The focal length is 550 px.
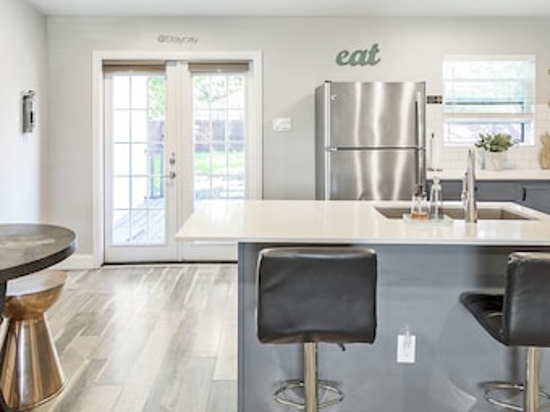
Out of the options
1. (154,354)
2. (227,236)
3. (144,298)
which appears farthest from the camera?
(144,298)

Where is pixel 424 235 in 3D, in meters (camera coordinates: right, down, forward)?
(0.58, 0.11, 2.18)

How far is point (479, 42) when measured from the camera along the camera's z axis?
5.09m

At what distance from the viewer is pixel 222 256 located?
5.37m

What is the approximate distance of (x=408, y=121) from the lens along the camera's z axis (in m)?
4.51

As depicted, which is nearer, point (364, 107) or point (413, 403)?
point (413, 403)

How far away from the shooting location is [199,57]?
5.05 meters

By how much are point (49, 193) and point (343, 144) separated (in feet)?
9.07

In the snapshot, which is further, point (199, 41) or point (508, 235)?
point (199, 41)

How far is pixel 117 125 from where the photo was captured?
5210 mm

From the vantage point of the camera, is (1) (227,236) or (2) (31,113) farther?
(2) (31,113)

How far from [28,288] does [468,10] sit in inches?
167

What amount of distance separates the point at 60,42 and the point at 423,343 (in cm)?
420

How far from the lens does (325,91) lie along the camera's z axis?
4.50m

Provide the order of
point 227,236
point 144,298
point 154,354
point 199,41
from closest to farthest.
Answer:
point 227,236, point 154,354, point 144,298, point 199,41

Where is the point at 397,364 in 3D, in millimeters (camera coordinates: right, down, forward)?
(539, 698, 2489)

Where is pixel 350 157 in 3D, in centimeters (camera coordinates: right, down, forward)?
(62, -40, 454)

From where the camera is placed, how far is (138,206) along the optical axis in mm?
5309

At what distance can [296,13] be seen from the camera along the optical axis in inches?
195

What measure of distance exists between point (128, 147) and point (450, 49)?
3.17m

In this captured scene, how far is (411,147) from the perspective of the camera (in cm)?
453

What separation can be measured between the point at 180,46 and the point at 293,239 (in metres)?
3.44

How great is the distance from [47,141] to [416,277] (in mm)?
3862
